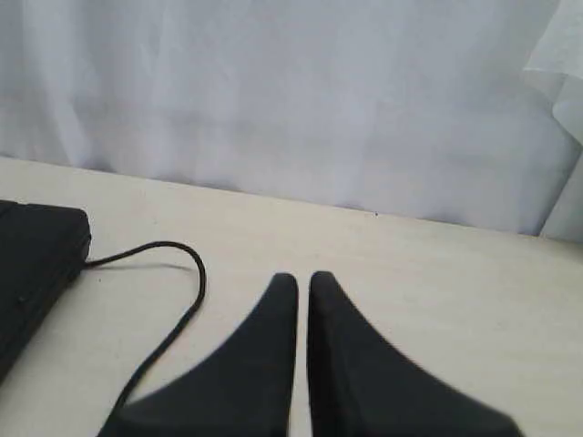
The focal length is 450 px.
**Question:** Which is closer: the case at (36, 264), the spot at pixel (272, 402)?
**Answer:** the spot at pixel (272, 402)

**Question:** i need the depth for the spot at pixel (241, 262)
[millimeters]
**Answer:** 539 millimeters

**Question:** Report the depth value at the spot at pixel (130, 21). [millimeters]
**Answer:** 650 millimeters

**Question:** Depth comparison between the spot at pixel (109, 410) and the spot at pixel (19, 171): which is farther?
**Answer:** the spot at pixel (19, 171)

**Question:** What's the camera depth reading for the spot at pixel (525, 67) (millimeters)?
**Answer:** 627 millimeters

**Question:** depth from camera for the spot at pixel (40, 100)
[millimeters]
**Answer:** 707 millimeters

**Question:** Estimate, in the real 3D scene, the distance from the spot at pixel (241, 262) to the case at (36, 264). [millimeters]
**Answer:** 221 millimeters

